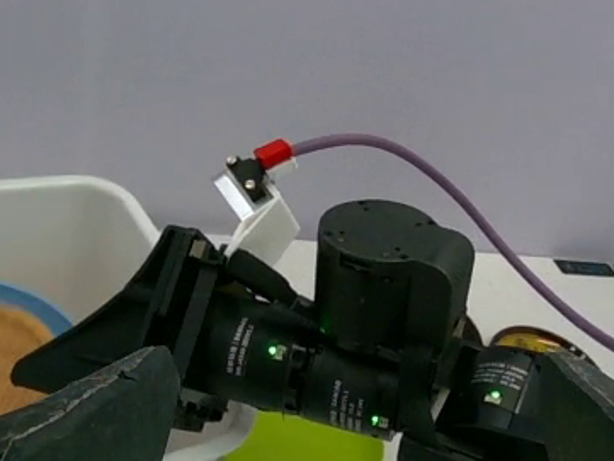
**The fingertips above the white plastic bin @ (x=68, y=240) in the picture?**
No.

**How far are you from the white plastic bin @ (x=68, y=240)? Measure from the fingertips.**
The white plastic bin @ (x=68, y=240) is 44.5 cm away.

